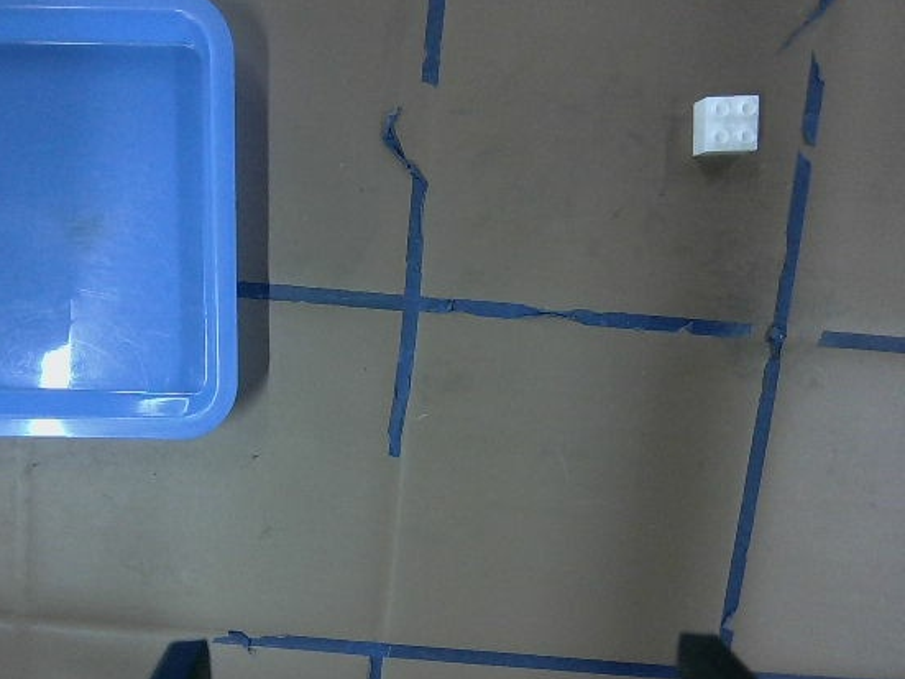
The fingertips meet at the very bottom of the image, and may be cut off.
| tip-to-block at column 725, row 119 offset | right by 18.9 cm, up by 17.7 cm and forward by 31.2 cm |
